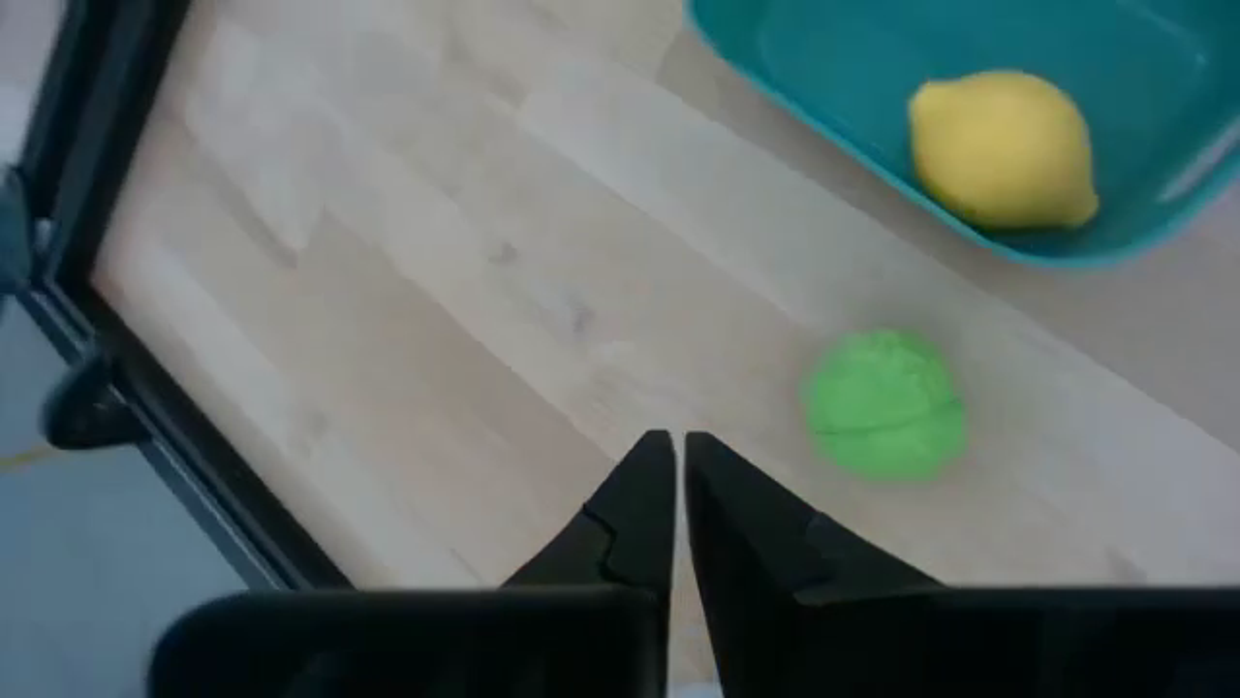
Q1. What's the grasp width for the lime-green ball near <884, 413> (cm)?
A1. ~4.7 cm

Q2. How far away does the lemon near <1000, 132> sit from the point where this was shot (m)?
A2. ~0.174 m

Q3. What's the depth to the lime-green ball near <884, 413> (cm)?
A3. ~19.2 cm

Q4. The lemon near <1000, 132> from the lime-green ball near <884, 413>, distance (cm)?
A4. ~8.6 cm

